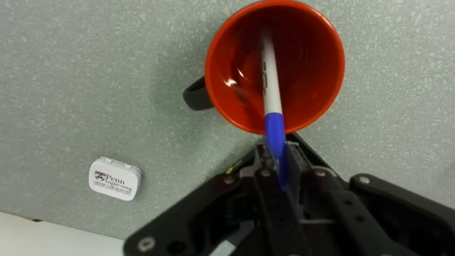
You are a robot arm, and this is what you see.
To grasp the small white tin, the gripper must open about 0.063 metres.
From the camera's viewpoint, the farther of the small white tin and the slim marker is the small white tin.
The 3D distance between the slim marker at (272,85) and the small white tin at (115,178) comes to 0.228 metres.
